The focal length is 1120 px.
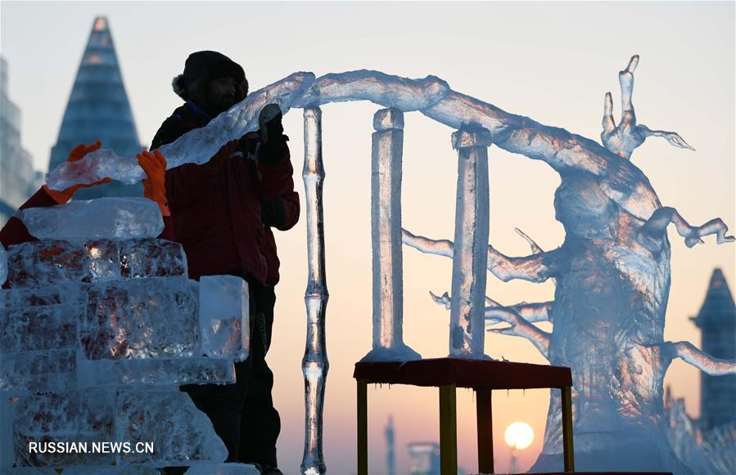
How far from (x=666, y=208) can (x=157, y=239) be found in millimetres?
5591

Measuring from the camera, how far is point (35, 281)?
3.28 m

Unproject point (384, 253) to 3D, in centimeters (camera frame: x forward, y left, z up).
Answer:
(452, -7, -6)

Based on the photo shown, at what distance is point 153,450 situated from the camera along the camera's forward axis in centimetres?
318

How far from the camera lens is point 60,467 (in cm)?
324

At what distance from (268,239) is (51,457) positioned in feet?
3.57

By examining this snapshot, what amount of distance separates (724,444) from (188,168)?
6.33 meters

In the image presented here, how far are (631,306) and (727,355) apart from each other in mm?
8029

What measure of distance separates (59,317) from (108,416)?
0.32m

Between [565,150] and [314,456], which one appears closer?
[314,456]

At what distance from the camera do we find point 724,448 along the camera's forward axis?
8.73 metres

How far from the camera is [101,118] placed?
1429 cm

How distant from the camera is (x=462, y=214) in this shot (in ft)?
17.0

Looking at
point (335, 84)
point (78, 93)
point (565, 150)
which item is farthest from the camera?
point (78, 93)

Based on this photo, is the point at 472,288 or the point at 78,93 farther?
the point at 78,93

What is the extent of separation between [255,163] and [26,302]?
93 centimetres

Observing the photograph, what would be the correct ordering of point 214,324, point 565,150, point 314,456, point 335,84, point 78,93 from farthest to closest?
point 78,93
point 565,150
point 335,84
point 314,456
point 214,324

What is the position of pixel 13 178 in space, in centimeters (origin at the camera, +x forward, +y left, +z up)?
(1797, 569, 95)

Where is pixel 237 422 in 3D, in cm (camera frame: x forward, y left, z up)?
(358, 42, -59)

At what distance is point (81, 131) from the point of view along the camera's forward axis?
14.2 meters

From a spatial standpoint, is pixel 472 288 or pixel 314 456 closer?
pixel 314 456

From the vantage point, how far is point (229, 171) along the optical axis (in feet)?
12.4

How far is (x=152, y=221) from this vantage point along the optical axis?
3.26 metres
